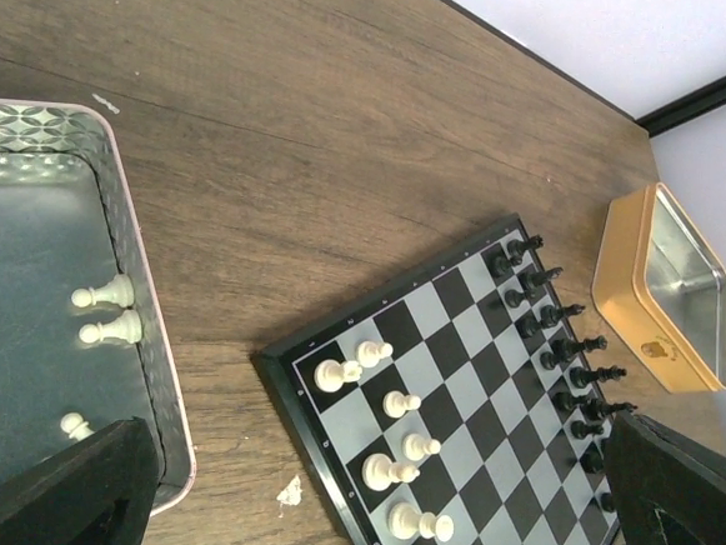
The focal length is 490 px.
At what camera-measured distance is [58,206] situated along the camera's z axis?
9.38 inches

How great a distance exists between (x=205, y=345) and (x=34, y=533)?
0.669 feet

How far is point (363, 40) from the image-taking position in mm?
408

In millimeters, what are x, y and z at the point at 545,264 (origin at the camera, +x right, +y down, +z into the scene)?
(180, -8, 476)

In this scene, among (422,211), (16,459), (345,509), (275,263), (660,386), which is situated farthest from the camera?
(660,386)

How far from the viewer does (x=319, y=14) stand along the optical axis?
15.19 inches

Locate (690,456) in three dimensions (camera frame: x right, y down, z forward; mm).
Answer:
(49, 27, 71)

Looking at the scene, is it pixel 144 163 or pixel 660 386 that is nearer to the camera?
pixel 144 163

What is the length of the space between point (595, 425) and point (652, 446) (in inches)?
15.32

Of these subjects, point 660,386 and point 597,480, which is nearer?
point 597,480

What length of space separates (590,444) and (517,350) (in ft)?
0.367

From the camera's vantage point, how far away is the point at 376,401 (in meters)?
0.298

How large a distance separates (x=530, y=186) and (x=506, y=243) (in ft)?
0.366

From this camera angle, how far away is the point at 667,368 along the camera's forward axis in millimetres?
524

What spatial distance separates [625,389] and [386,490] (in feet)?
1.104

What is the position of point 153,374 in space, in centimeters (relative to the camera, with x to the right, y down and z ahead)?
(-9.6, 4.7, 22.8)

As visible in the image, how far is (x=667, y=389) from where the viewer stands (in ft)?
1.800

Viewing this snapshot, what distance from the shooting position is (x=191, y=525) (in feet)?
0.779

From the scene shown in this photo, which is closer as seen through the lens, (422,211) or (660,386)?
(422,211)

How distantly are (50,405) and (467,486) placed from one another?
24.5cm

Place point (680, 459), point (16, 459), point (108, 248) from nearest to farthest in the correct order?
point (680, 459) < point (16, 459) < point (108, 248)

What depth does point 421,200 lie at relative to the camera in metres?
0.396

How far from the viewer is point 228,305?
0.911 ft
